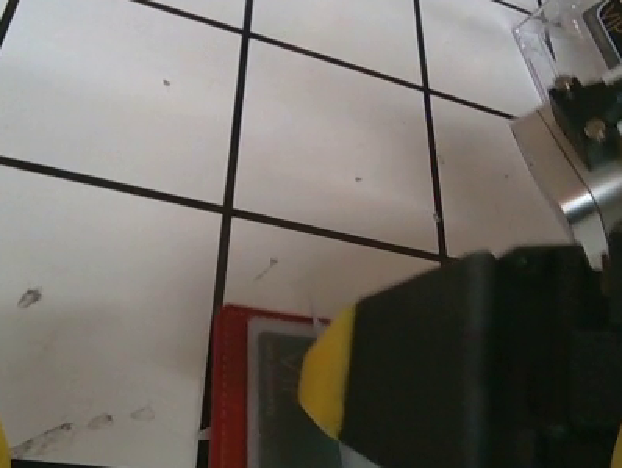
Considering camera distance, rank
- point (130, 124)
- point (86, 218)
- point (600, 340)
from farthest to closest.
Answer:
point (130, 124)
point (86, 218)
point (600, 340)

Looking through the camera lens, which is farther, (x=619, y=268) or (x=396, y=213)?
(x=396, y=213)

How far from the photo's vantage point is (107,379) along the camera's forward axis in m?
0.199

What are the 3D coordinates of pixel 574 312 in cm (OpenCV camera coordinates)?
(5.9, 1.7, 13.8)

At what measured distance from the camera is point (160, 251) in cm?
22.6

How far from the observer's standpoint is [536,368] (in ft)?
0.456

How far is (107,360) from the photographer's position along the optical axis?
7.93 inches

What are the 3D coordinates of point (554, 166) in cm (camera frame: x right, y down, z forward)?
(7.0, -1.9, 17.7)

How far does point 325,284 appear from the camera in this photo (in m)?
0.248

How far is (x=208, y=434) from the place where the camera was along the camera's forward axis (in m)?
0.203

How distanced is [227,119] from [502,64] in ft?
0.610

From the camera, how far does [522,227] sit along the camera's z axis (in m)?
0.307

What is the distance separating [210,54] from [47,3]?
7.1cm

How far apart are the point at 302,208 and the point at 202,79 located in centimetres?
7.4

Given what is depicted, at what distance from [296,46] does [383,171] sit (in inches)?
3.05

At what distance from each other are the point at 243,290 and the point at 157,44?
119 mm

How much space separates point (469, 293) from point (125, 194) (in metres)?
0.139

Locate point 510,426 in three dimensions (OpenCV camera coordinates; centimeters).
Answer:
(4.3, 4.2, 13.6)

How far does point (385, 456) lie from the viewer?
14.7 centimetres

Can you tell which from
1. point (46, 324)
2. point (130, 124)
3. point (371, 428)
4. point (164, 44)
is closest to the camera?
point (371, 428)

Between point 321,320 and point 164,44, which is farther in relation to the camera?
point 164,44

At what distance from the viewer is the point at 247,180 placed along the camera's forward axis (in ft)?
0.840

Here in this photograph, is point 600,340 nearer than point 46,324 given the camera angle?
Yes
